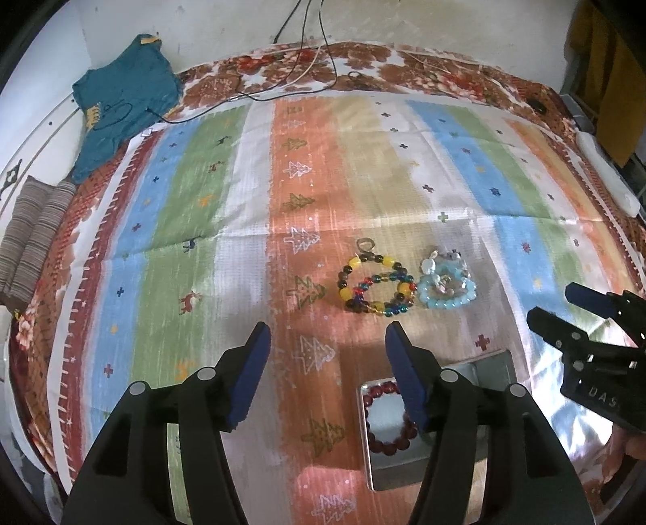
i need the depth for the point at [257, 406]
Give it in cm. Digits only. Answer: 20.0
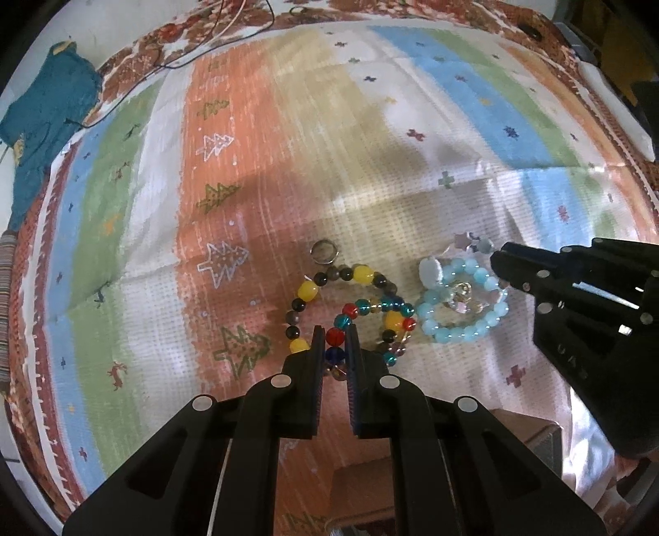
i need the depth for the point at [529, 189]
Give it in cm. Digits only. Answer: 18.6
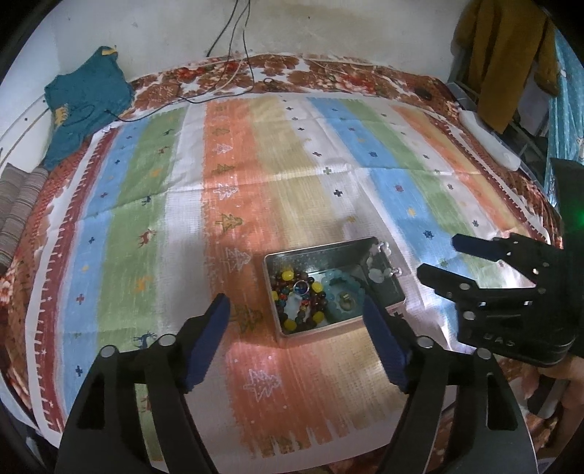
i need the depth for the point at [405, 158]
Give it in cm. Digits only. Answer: 48.6
